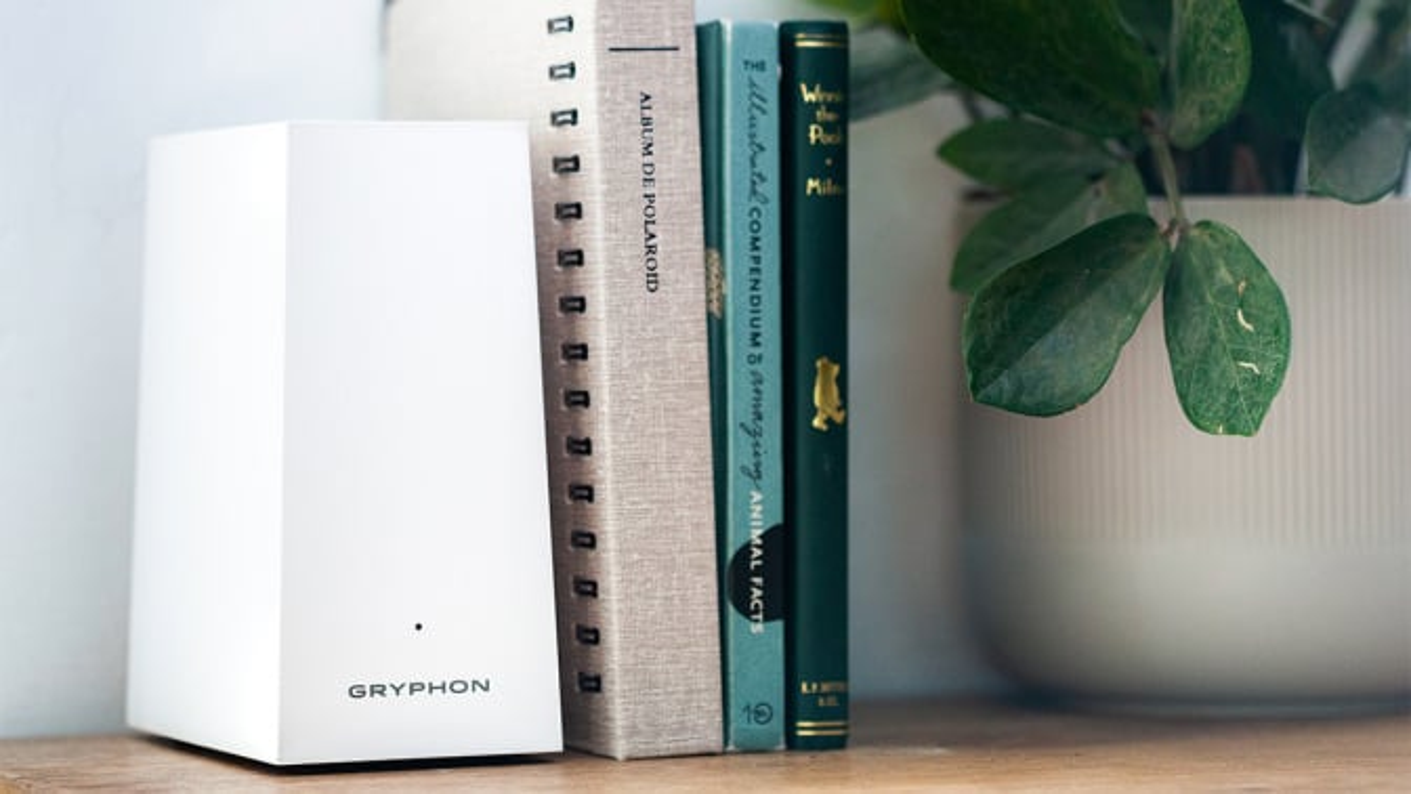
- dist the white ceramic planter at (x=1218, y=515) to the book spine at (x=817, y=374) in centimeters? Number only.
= 15.4
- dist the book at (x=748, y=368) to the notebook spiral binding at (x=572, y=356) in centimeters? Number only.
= 4.9
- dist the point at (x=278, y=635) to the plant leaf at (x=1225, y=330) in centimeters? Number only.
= 26.7
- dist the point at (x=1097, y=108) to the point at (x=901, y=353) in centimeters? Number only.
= 16.8
